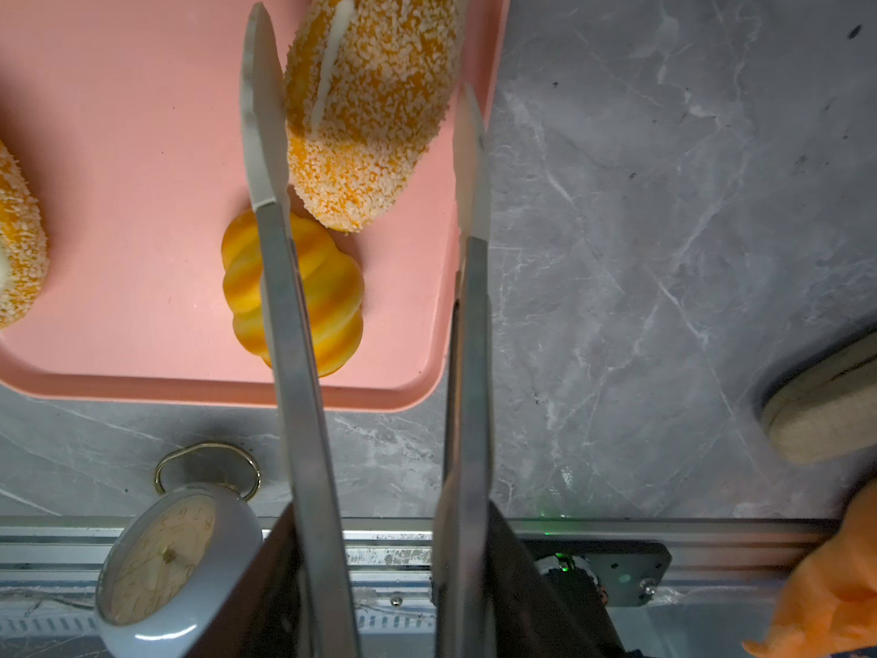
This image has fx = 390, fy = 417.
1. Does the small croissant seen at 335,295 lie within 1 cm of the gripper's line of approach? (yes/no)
no
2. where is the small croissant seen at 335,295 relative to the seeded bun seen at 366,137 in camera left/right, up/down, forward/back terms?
left: 1.7 cm, down: 5.4 cm and forward: 4.3 cm
